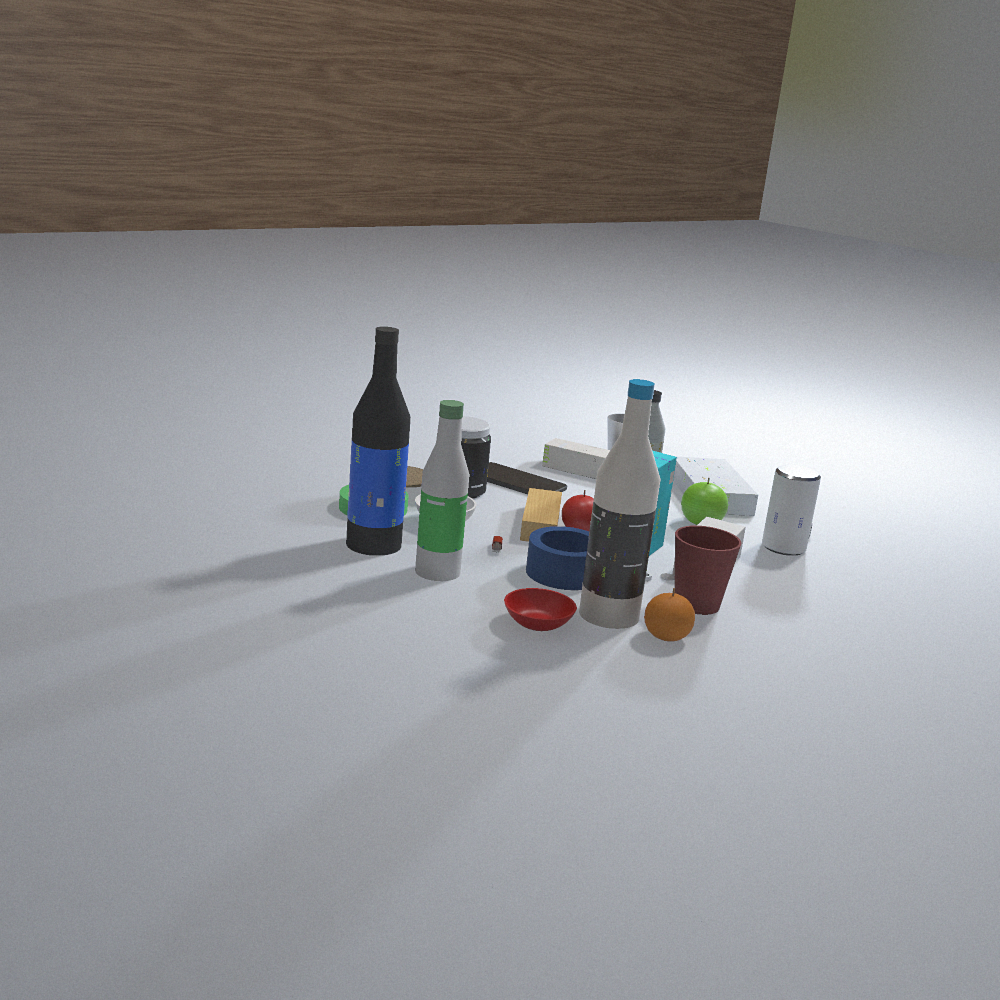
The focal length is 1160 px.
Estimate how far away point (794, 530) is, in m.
1.682
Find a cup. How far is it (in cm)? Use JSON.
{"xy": [704, 566], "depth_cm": 144.4}
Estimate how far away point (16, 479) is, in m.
1.691
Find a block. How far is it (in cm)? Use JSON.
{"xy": [540, 511], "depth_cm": 168.7}
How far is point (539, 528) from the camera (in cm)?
164.6
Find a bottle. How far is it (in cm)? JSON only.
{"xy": [379, 456], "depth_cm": 150.6}
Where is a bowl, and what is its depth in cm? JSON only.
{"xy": [539, 608], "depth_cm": 143.2}
